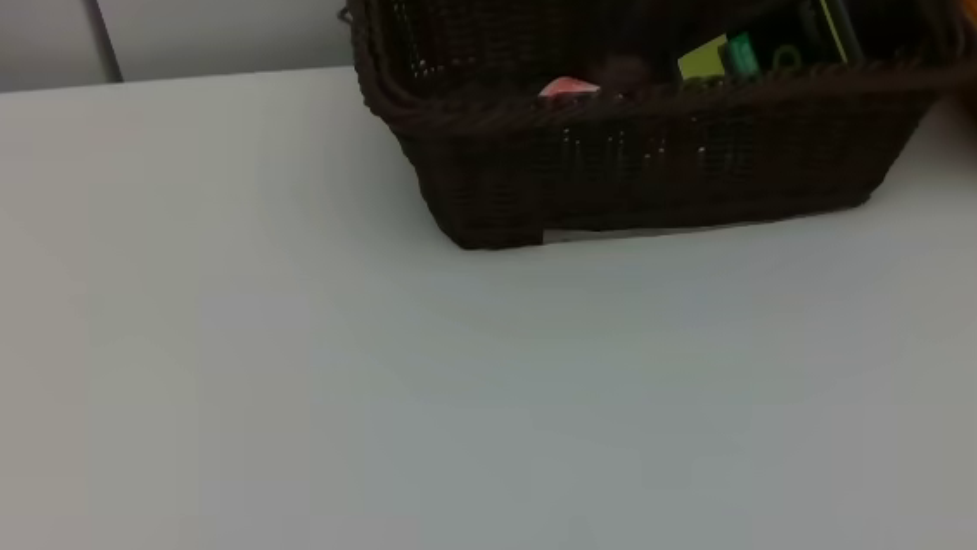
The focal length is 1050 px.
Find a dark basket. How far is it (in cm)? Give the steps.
Location: (670, 154)
Edges: (367, 105), (931, 105)
Size in the image = 931 - 367 = 564 px
Physical size ~ 26.6 cm
Depth = focal length * physical size / size in the image = 1050 * 26.6 / 564 = 49.5 cm
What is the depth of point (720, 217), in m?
0.554
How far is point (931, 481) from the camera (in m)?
0.450
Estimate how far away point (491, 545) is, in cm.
42.9
